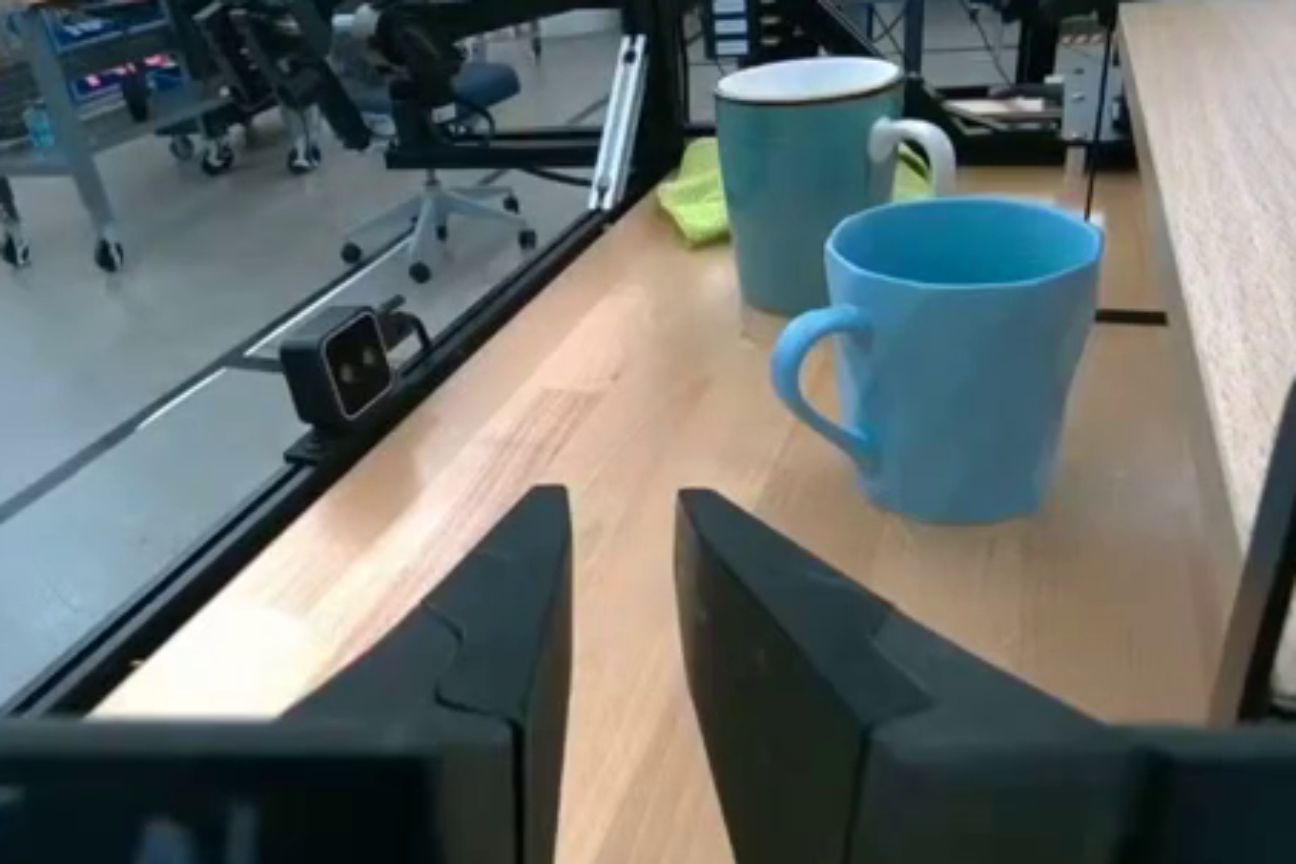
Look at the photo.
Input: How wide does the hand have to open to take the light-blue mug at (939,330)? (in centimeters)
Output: 9.0
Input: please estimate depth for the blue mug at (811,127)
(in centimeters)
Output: 44.5
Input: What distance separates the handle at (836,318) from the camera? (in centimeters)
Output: 31.5
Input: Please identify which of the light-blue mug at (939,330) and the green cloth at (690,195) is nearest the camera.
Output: light-blue mug
